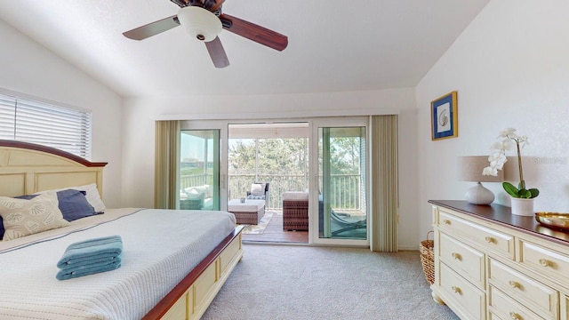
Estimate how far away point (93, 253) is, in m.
1.271
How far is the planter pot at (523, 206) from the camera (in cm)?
150.2
